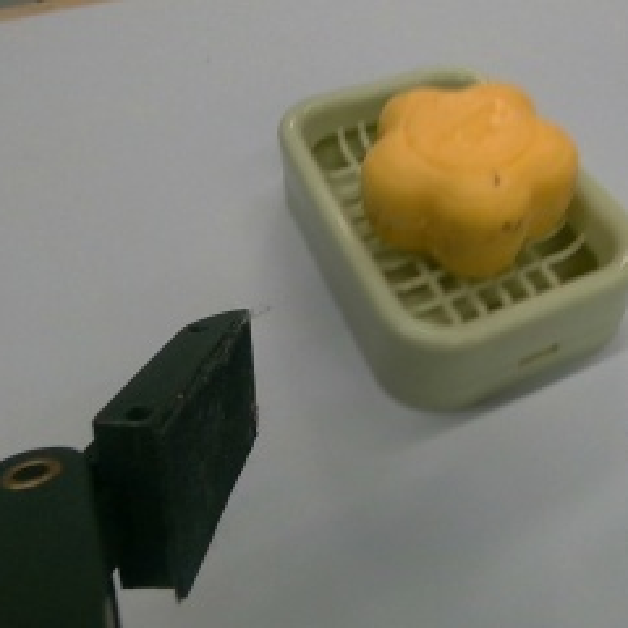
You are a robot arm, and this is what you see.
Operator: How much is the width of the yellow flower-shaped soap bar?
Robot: 6.1 centimetres
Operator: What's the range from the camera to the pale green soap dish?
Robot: 14.8 centimetres
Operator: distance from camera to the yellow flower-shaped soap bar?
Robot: 15.5 centimetres
